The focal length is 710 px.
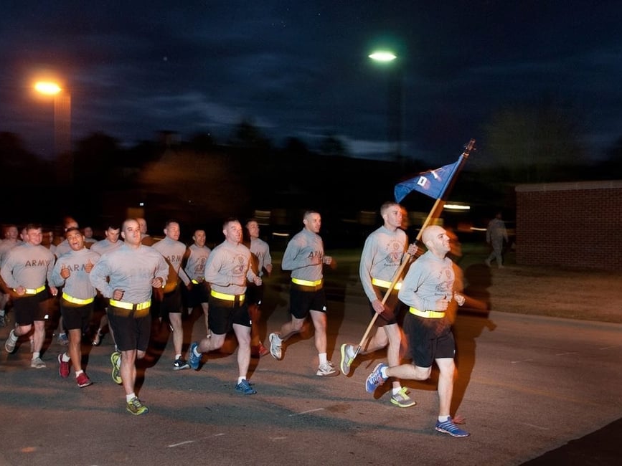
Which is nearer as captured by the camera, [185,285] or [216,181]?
[185,285]

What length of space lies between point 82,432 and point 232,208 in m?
19.2

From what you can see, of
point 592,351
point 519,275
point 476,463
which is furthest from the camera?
point 519,275

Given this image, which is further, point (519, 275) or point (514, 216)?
point (514, 216)

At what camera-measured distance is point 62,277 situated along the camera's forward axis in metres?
7.85

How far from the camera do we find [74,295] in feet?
26.4

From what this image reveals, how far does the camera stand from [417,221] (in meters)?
41.0

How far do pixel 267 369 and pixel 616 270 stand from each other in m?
14.1

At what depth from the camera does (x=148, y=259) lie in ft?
22.2

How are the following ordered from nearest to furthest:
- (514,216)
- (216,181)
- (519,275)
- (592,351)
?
1. (592,351)
2. (519,275)
3. (216,181)
4. (514,216)

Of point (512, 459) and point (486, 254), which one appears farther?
point (486, 254)

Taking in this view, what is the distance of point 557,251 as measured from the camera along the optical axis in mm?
21251

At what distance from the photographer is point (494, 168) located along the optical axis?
3448 centimetres

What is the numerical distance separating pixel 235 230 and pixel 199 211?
17.2 m

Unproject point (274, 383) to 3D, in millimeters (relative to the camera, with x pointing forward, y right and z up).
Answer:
(7864, -404, -1664)

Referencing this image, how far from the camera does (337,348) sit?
33.4ft

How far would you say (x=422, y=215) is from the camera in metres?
41.1

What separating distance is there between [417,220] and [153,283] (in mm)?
35014

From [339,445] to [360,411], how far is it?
1.04m

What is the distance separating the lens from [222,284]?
7.58m

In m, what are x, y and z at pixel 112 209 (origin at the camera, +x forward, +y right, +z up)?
(28.25, -7.88, 0.92)

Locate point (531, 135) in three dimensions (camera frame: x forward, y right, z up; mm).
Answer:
(32963, 10141, 4476)

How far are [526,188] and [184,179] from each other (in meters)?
11.2
